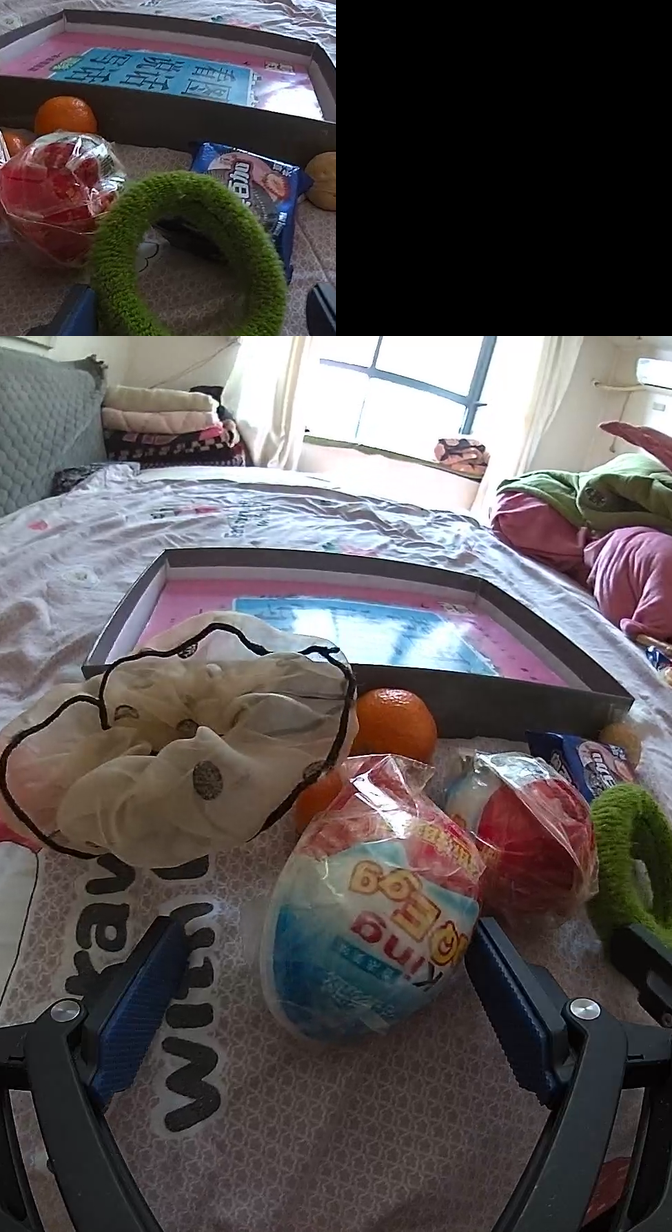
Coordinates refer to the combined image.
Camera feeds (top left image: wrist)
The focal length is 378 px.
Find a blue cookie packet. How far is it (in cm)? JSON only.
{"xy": [257, 185], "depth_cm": 17.5}
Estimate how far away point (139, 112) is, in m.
0.214
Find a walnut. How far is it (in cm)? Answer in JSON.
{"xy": [333, 181], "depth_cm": 19.4}
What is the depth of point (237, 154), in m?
0.187
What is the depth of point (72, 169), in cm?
13.7
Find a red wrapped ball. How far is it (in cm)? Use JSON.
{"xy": [58, 192], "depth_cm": 13.0}
